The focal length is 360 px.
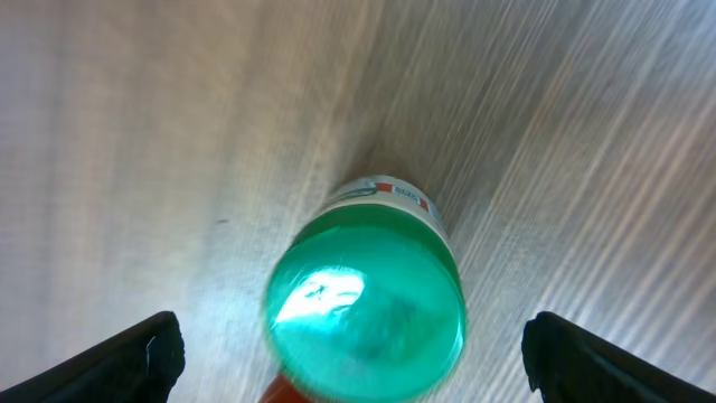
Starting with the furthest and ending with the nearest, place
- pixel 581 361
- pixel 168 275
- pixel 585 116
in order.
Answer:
pixel 168 275 > pixel 585 116 > pixel 581 361

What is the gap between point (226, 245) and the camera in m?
0.211

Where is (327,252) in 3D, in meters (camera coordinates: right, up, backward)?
(-0.010, -0.015, -0.108)

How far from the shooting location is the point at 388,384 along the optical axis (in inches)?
4.60

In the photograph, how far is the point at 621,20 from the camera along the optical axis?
15.4cm

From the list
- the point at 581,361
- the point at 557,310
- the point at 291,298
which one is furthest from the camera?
the point at 557,310

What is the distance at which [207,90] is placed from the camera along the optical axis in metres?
0.189

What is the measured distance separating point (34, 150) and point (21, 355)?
0.158 metres

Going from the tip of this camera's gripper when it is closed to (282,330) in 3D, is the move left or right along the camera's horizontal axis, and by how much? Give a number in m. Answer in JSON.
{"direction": "left", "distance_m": 0.024}

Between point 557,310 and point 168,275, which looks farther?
point 168,275

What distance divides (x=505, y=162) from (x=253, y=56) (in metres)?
0.135

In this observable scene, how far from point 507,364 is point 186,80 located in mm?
235

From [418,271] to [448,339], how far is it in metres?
0.024

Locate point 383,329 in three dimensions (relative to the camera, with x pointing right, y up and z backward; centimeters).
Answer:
(0.7, -3.9, -11.2)

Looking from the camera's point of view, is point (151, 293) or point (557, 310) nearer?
point (557, 310)

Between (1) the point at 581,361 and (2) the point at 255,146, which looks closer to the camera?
(1) the point at 581,361

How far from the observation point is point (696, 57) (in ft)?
0.505

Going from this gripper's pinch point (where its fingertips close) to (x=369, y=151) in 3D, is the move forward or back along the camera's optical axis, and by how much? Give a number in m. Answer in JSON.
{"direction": "forward", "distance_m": 0.089}

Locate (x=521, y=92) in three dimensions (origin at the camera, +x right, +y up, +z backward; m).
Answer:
(0.075, 0.051, -0.167)

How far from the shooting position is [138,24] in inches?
7.27

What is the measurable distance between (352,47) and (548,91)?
0.305ft

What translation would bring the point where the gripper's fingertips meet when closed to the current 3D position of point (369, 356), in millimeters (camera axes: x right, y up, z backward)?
(4, -15, -20)

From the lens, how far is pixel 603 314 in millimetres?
189

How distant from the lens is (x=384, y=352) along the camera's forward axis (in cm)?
11.4

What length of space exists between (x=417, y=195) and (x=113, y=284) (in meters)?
0.205

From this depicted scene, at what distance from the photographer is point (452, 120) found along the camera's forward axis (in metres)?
0.175

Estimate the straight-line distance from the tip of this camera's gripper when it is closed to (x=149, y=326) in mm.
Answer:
49
